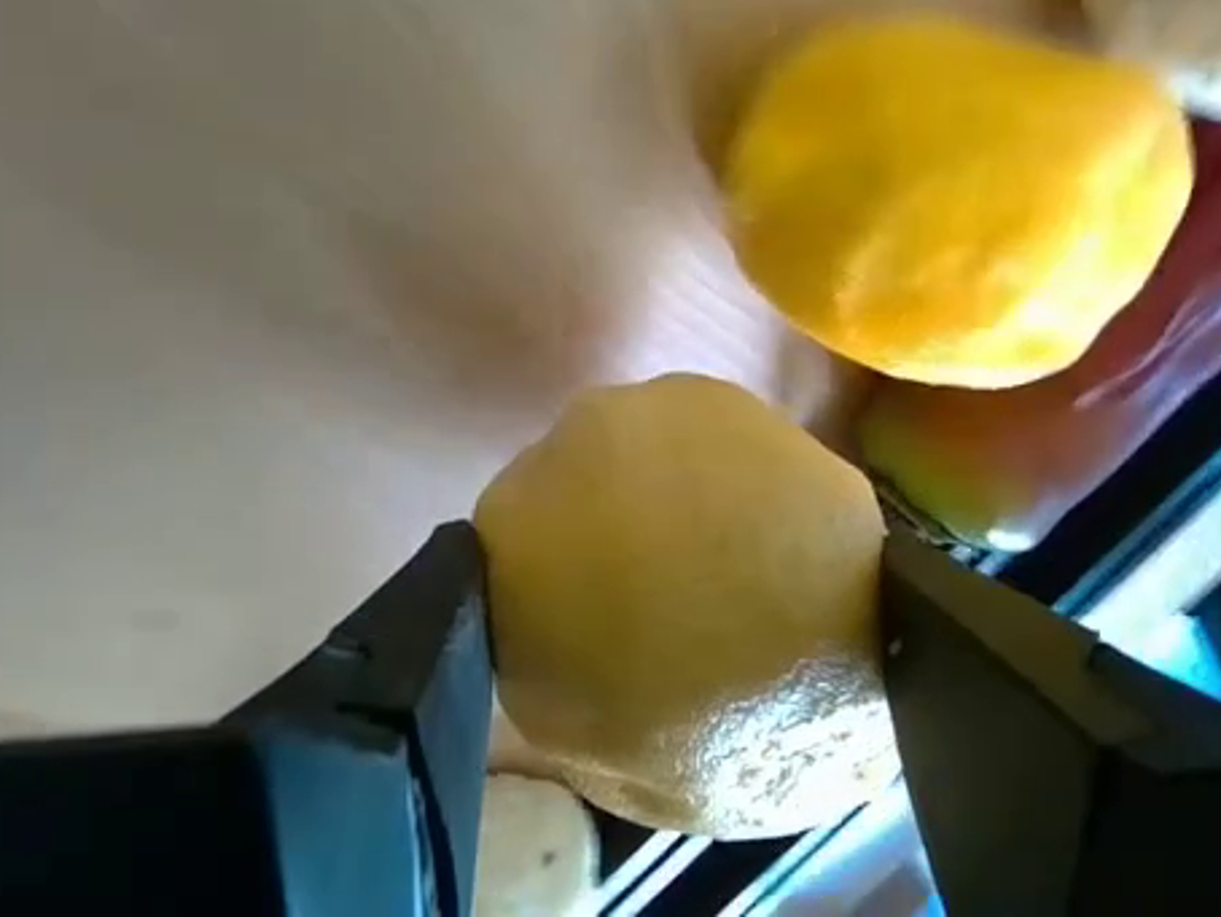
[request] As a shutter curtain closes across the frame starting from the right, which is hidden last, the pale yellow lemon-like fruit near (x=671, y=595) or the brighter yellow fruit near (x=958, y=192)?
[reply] the pale yellow lemon-like fruit
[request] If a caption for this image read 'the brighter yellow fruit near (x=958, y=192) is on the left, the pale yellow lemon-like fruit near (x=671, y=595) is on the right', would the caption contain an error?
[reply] yes
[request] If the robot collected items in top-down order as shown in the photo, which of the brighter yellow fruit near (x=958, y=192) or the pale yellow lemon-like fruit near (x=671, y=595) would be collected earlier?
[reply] the brighter yellow fruit
